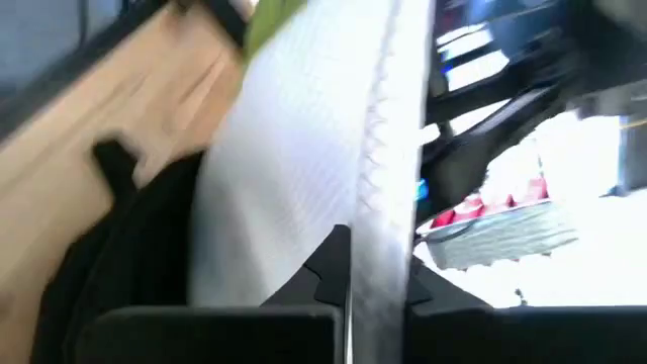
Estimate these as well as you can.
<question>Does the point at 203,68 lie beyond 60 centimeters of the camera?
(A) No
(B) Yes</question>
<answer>(A) No</answer>
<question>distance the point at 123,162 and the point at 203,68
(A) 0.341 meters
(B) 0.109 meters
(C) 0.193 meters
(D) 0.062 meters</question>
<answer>(C) 0.193 meters</answer>
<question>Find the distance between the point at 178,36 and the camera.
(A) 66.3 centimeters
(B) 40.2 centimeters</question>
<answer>(B) 40.2 centimeters</answer>
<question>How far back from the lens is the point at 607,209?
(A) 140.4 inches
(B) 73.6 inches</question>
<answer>(A) 140.4 inches</answer>
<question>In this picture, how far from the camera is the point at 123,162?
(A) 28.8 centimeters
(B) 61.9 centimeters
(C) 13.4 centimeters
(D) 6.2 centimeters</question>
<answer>(A) 28.8 centimeters</answer>
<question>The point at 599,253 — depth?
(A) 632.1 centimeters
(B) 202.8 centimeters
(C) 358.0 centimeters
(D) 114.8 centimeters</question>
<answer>(C) 358.0 centimeters</answer>
